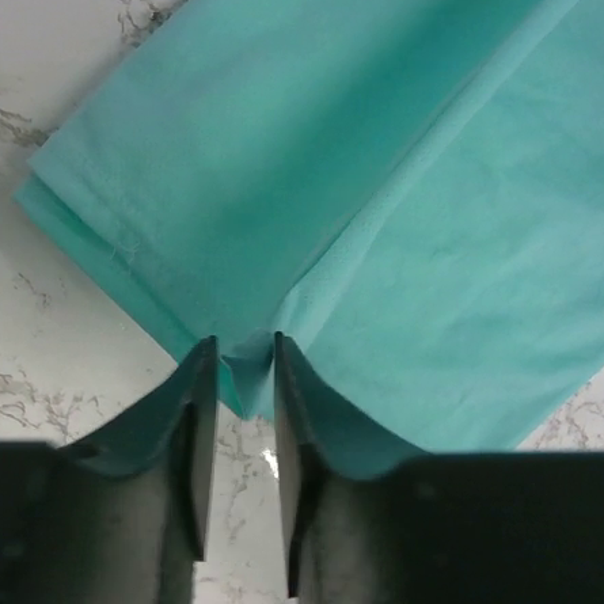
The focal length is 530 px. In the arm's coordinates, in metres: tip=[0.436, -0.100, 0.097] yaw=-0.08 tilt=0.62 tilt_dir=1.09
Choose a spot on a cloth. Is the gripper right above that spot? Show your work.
Cloth: at (451, 250)
Going straight down, the gripper lands at: (197, 273)
Error right in the picture ≈ 0.130 m
Error up in the picture ≈ -0.004 m
Picture right, in the arm's axes = (cos(yaw), sin(yaw)) = (cos(-0.08), sin(-0.08)) = (0.997, -0.080)
Picture up, in the arm's axes = (-sin(yaw), cos(yaw)) = (0.080, 0.997)
Move = error right · picture right + error up · picture up = 0.130 · (0.997, -0.080) + (-0.004) · (0.080, 0.997) = (0.129, -0.014) m
Target = tip + move = (0.436, -0.100) + (0.129, -0.014) = (0.565, -0.114) m
Distance to move = √(0.129² + (-0.014)²) = 0.130 m
Lined up (within 0.02 m)? 0.130 ≥ 0.02, so no
